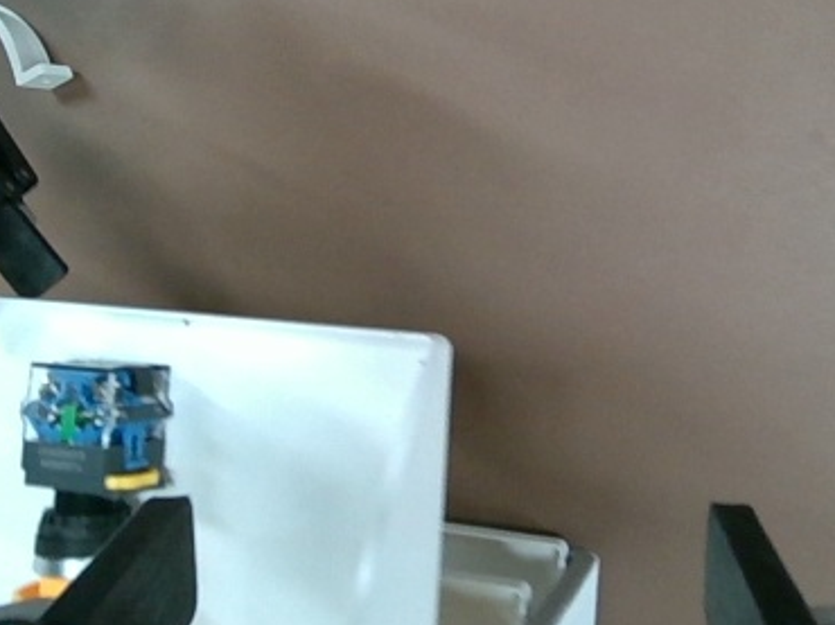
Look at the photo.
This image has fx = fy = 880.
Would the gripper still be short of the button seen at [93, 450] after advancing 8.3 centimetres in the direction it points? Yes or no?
yes
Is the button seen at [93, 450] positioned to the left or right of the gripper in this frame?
left
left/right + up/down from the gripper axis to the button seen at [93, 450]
left by 12.2 centimetres, down by 3.1 centimetres
